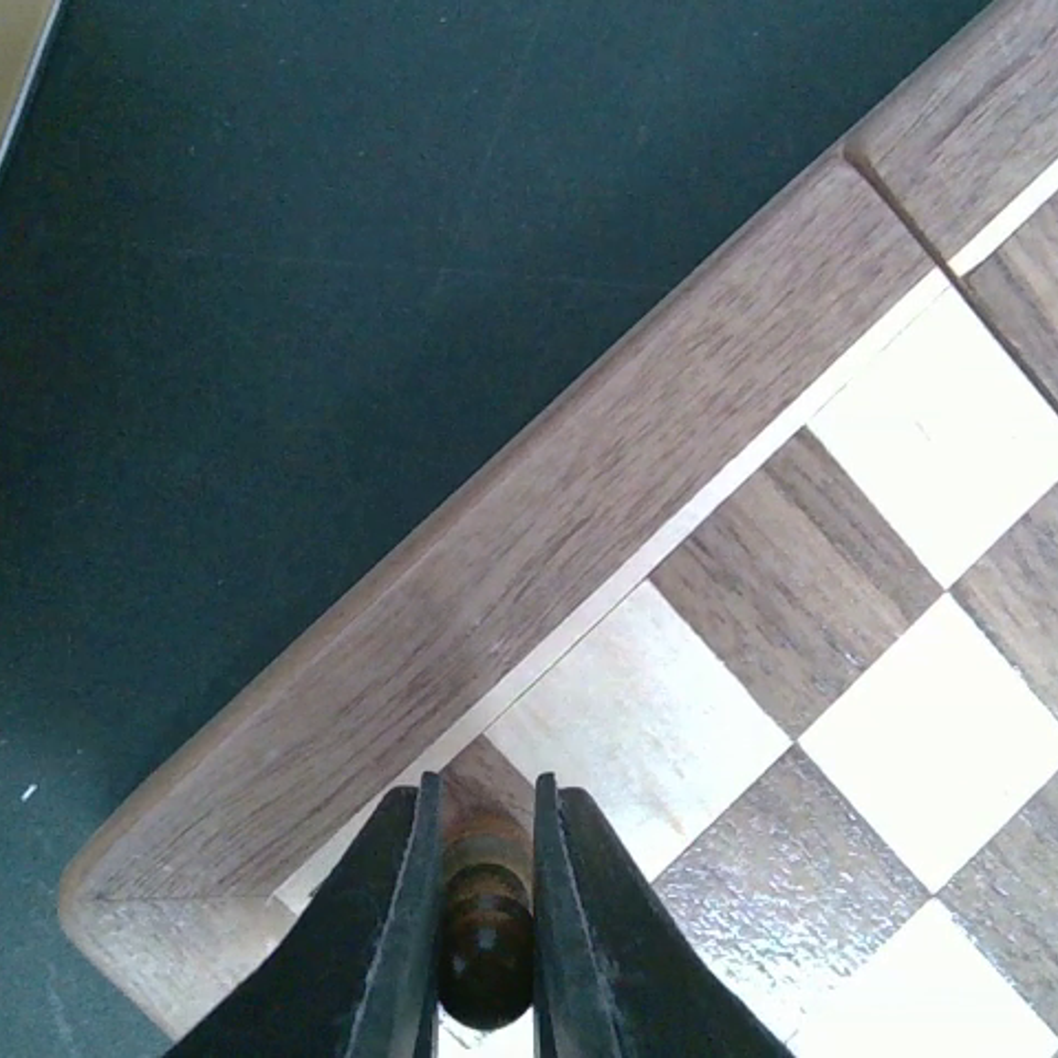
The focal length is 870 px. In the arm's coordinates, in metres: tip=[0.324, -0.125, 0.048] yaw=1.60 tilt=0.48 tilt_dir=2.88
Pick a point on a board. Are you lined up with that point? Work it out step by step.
Board: pixel (594, 508)
Spot straight below the gripper: (492, 833)
Gap right in the picture ≈ 0.016 m
Gap up in the picture ≈ 0.037 m
Picture right, in the arm's axes = (cos(yaw), sin(yaw)) = (cos(1.60), sin(1.60)) = (-0.029, 1.000)
Picture up, in the arm's axes = (-sin(yaw), cos(yaw)) = (-1.000, -0.029)
Move = gap right × picture right + gap up × picture up = 0.016 × (-0.029, 1.000) + 0.037 × (-1.000, -0.029) = (-0.037, 0.015) m
Target = tip + move = (0.324, -0.125) + (-0.037, 0.015) = (0.287, -0.110) m
Distance to move = √((-0.037)² + 0.015²) = 0.040 m
Lined up (within 0.02 m)? 0.040 ≥ 0.02, so no
